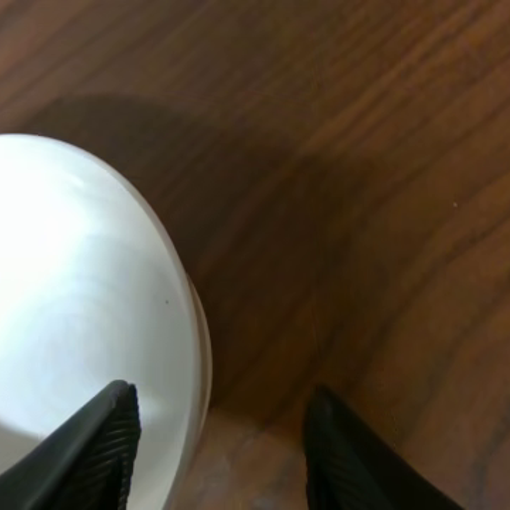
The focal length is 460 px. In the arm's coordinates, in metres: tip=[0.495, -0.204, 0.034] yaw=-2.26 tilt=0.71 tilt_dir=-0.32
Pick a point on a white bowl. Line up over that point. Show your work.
White bowl: at (3, 296)
Where the gripper would land: (258, 404)
Gap right in the image ≈ -0.077 m
Gap up in the image ≈ 0.031 m
Image right, in the arm's axes = (cos(yaw), sin(yaw)) = (cos(-2.26), sin(-2.26)) = (-0.636, -0.772)
Image up, in the arm's axes = (-sin(yaw), cos(yaw)) = (0.772, -0.636)
Move = gap right × image right + gap up × image up = -0.077 × (-0.636, -0.772) + 0.031 × (0.772, -0.636) = (0.073, 0.040) m
New position = tip + move = (0.495, -0.204) + (0.073, 0.040) = (0.568, -0.164) m
Distance to move = √(0.073² + 0.040²) = 0.083 m
Lined up before the move (within 0.02 m)? 0.083 ≥ 0.02, so no
